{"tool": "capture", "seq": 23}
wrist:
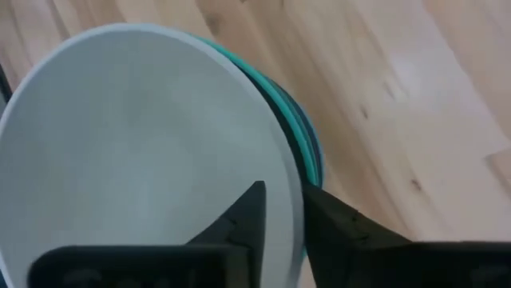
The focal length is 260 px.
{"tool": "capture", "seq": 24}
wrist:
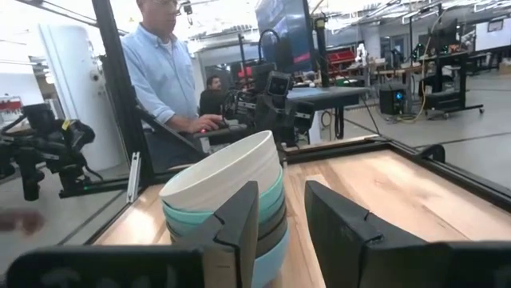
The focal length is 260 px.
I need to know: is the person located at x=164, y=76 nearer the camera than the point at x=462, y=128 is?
Yes.
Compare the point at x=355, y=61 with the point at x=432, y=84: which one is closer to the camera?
The point at x=432, y=84.
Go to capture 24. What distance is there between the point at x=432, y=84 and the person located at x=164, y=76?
Approximately 472.7 centimeters.
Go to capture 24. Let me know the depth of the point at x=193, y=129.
Approximately 111.9 centimeters.
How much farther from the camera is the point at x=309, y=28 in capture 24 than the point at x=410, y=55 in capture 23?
76.7 centimeters.
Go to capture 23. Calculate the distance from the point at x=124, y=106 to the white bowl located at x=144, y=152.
Approximately 3.0 centimeters.
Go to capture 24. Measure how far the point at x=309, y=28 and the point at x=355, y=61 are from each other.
Approximately 481.9 centimeters.
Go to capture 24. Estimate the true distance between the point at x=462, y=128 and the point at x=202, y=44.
Approximately 444.5 centimeters.
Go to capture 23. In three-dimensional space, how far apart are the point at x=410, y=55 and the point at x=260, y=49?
Approximately 13.4 centimeters.
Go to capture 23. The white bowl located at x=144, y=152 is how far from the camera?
Approximately 15.8 centimeters.
